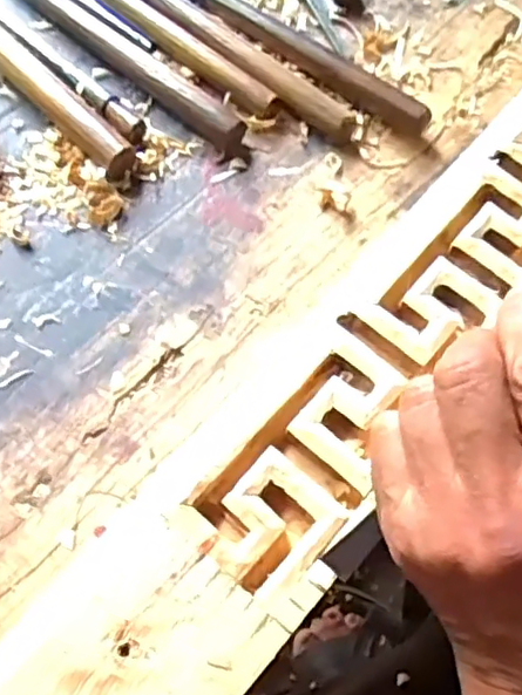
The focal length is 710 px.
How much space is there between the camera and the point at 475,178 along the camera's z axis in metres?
0.359

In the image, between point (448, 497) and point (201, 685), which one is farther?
point (201, 685)

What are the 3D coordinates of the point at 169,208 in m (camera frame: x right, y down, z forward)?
(-0.048, -0.073, 0.377)

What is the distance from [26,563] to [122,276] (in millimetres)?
145

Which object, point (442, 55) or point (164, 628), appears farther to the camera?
point (442, 55)

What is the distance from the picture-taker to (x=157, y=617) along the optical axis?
0.268 metres

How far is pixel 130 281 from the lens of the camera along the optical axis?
0.359 meters

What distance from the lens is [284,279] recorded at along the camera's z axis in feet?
1.188

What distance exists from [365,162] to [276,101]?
0.193 feet

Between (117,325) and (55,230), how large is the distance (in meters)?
0.065

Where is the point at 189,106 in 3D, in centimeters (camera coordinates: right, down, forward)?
(-3.9, -13.0, 38.6)

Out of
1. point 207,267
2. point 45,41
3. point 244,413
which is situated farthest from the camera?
point 45,41

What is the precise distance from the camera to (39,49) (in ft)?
1.351

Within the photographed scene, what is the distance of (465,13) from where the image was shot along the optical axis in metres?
0.440

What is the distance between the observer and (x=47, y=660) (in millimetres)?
259

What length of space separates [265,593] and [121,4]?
0.341 meters

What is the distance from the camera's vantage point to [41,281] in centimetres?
35.8

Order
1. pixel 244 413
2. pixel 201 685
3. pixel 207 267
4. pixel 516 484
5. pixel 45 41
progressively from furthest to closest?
1. pixel 45 41
2. pixel 207 267
3. pixel 244 413
4. pixel 201 685
5. pixel 516 484

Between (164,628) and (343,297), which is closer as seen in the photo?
(164,628)

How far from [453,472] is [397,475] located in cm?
2.4

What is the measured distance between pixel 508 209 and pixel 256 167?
132 millimetres

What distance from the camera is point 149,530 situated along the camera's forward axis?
0.280 meters

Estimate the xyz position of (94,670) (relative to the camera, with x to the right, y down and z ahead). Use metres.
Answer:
(-0.062, 0.120, 0.259)
